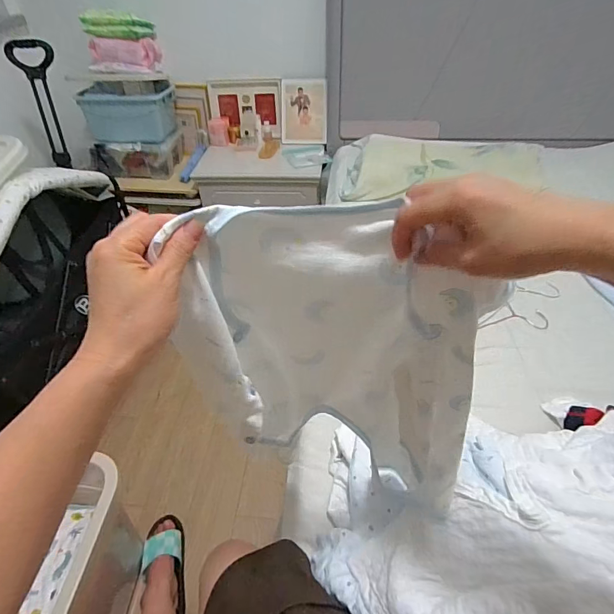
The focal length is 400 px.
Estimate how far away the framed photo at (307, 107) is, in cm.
166.9
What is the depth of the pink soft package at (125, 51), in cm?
155.8
